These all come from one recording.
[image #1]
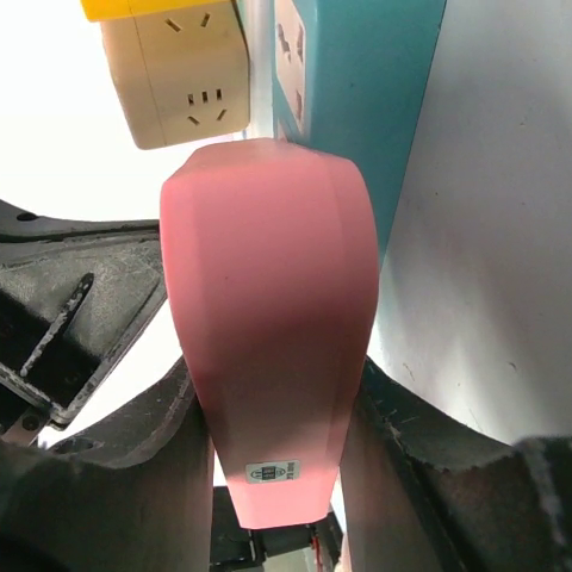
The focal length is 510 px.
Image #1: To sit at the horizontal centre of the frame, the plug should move right.
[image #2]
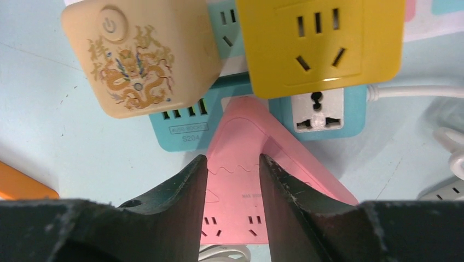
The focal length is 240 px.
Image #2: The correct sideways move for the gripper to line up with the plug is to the right.
